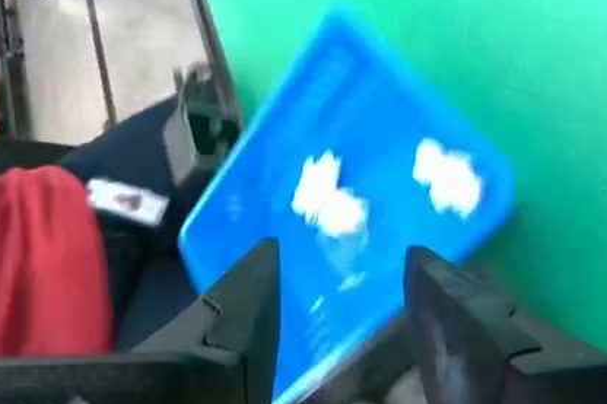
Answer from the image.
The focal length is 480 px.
Say how far the tool tip is from the blue basket @ [339, 213]. Answer: roughly 0.14 metres
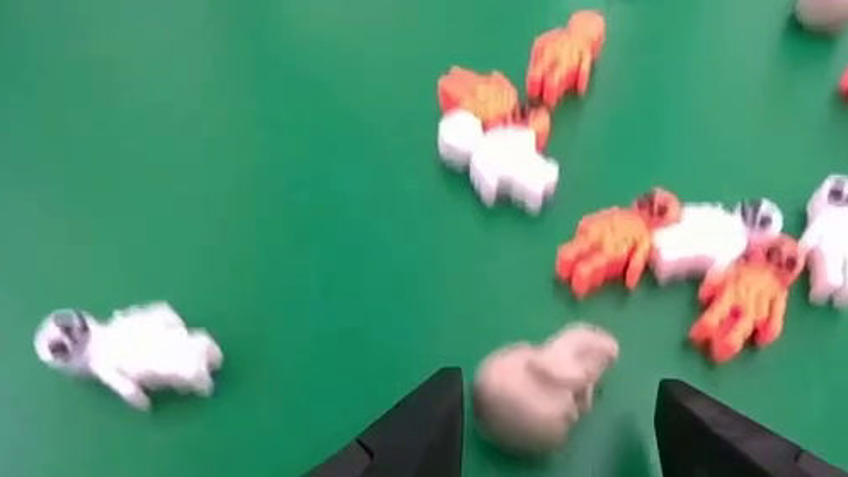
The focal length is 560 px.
Say how far the tool tip is from the lone white skeleton @ [126, 348]. Answer: roughly 0.09 metres
